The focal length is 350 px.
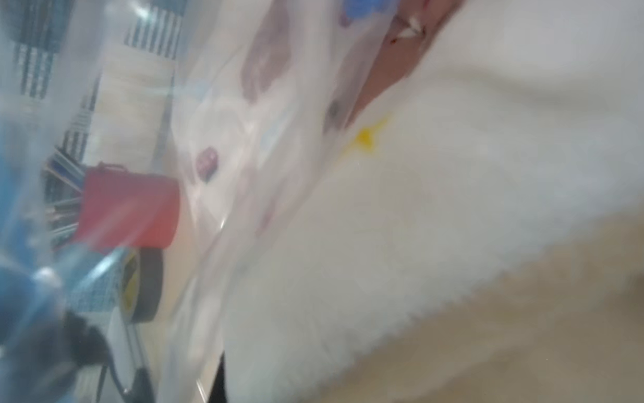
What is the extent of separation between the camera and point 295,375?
0.082 metres

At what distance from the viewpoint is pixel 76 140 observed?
48.0 centimetres

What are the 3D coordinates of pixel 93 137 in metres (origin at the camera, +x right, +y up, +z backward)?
(-0.359, 0.092, -0.486)

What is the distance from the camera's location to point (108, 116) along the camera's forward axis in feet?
1.611

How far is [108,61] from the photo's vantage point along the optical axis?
48.4 cm

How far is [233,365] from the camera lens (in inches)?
3.19

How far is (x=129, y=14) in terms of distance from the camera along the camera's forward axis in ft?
1.597

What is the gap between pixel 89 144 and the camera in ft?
1.593

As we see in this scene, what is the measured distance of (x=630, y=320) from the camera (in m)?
0.138

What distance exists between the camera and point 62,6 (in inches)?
17.39

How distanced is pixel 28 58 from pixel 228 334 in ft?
1.965

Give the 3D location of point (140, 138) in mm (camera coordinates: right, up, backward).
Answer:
(-287, 92, -506)

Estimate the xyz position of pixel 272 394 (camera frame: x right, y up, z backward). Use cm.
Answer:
(-1.1, -3.5, -7.4)
